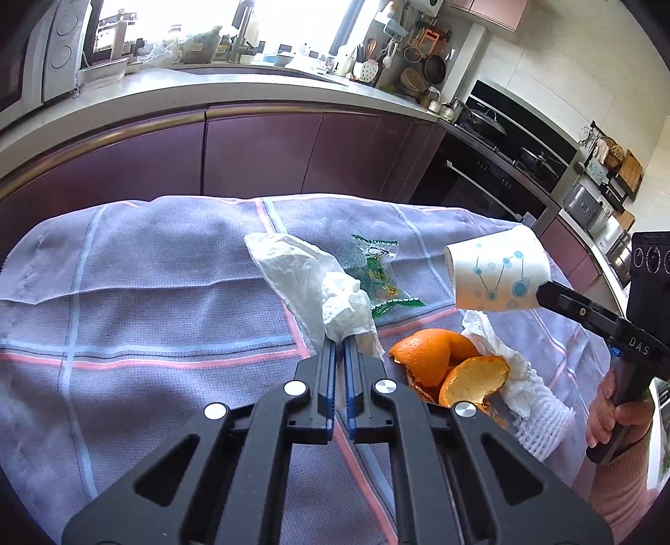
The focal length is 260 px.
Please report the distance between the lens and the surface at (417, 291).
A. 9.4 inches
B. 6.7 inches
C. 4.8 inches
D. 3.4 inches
A
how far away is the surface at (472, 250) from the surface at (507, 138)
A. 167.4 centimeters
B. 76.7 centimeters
A
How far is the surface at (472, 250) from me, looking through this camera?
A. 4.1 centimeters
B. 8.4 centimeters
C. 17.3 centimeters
C
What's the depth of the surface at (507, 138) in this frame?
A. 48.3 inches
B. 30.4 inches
A
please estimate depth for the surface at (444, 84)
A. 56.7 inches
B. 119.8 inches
A
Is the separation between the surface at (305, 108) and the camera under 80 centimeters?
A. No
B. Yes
B
